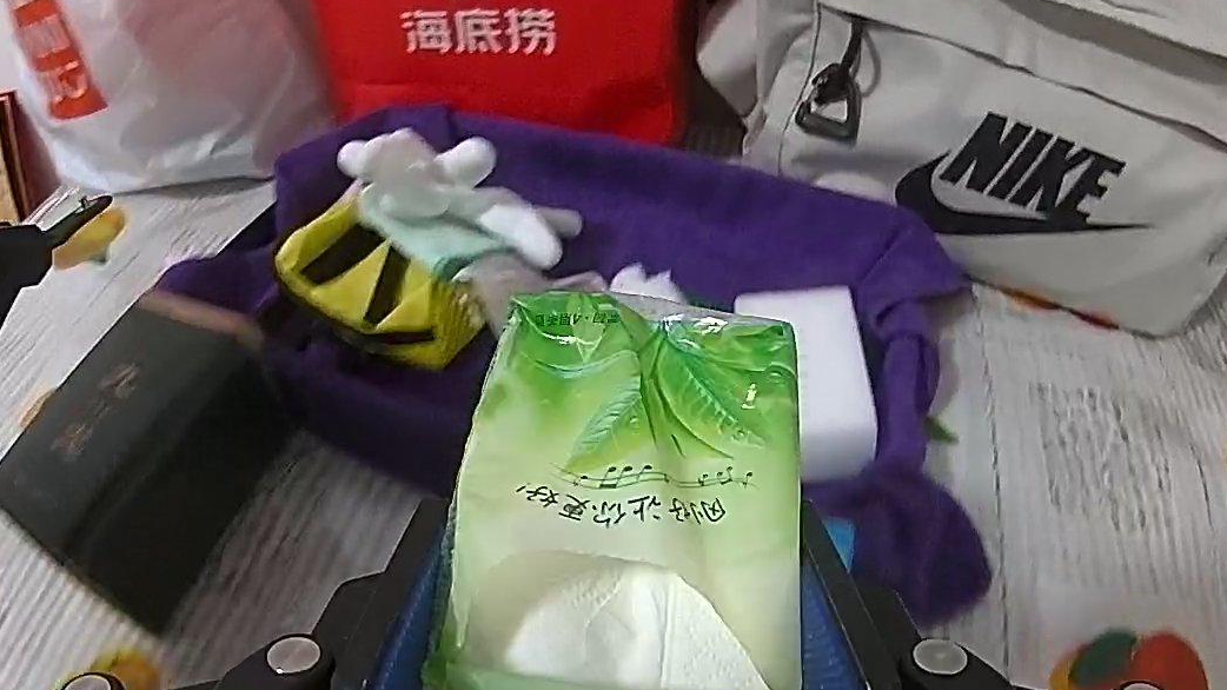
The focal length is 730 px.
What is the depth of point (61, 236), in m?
0.18
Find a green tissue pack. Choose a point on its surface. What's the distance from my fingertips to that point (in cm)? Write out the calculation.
Where the fingertips would meet: pixel (623, 530), depth ~ 12.9 cm
Green tissue pack: pixel (617, 622), depth ~ 9.1 cm
Ahead = object depth - fingertip depth = 9.1 - 12.9 = -3.8 cm
Right of the fingertips ~ -0.1 cm
Down from the fingertips ~ 0.2 cm
Total distance = sqrt(ahead**2 + right**2 + down**2) = sqrt((-3.8)**2 + (-0.1)**2 + 0.2**2) = 3.8 cm
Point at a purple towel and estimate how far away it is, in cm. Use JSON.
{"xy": [729, 229], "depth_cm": 37.9}
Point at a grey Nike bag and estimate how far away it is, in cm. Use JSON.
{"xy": [1088, 138], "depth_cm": 29.2}
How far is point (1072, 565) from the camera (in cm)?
24.0
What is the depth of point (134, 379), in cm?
23.3
